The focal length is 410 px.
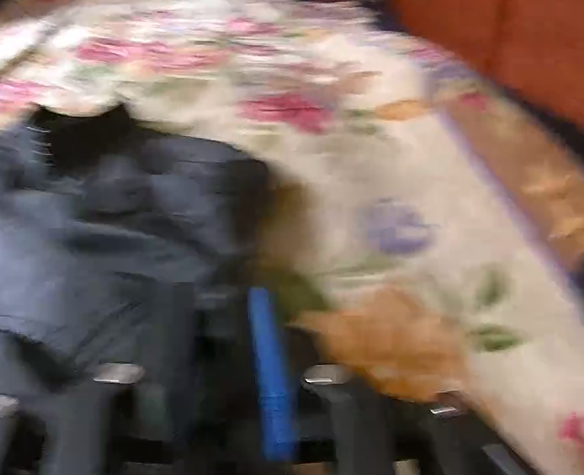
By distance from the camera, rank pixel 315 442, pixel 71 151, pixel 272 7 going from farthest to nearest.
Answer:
pixel 272 7 > pixel 71 151 > pixel 315 442

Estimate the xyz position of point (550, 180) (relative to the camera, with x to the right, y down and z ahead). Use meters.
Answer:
(0.350, -0.062, 0.473)

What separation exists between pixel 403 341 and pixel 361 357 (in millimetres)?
38

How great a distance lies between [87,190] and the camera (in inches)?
11.15

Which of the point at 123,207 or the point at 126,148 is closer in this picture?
the point at 123,207

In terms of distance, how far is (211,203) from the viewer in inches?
11.49

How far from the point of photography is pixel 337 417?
2.78 inches

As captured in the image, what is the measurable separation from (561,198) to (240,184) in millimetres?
413

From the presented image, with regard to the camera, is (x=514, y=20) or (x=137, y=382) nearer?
(x=137, y=382)

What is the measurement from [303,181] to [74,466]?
38.0 centimetres

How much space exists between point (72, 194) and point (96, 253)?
0.068 metres

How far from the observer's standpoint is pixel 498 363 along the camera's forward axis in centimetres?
28.5

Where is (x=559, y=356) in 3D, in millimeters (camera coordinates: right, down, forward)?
(234, 108, 291)

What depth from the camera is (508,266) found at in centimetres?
37.6

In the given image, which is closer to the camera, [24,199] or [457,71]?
[24,199]

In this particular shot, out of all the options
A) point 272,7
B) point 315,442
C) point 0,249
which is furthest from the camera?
point 272,7

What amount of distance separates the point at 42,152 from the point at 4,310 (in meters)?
0.173

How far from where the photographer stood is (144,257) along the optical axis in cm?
24.8

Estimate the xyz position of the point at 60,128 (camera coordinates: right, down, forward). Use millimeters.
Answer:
(-212, -98, 330)

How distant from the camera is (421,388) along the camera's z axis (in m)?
0.260

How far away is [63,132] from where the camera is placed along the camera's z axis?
32.9 centimetres

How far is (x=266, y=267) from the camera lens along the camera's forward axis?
31.1 centimetres

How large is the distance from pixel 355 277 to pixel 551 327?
19.6 centimetres
